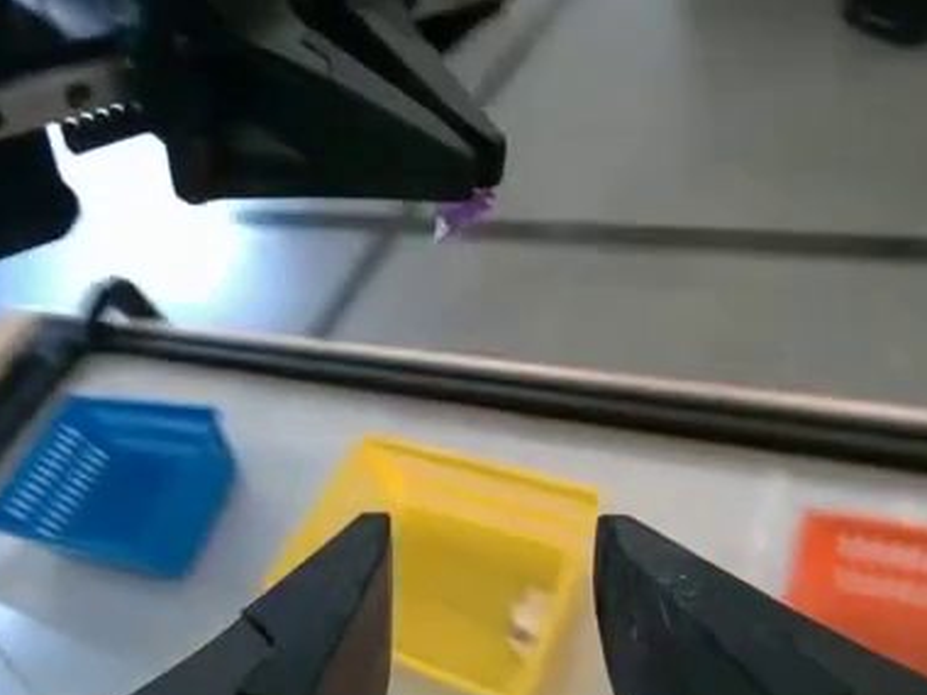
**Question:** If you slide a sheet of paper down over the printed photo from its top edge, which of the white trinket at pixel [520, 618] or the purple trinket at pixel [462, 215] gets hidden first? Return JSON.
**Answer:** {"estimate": "the purple trinket"}

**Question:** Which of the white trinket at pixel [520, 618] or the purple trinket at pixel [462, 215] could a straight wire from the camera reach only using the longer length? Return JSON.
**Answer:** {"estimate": "the white trinket"}

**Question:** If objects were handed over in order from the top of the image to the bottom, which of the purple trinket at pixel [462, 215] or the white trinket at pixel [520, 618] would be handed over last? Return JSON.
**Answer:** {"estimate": "the white trinket"}

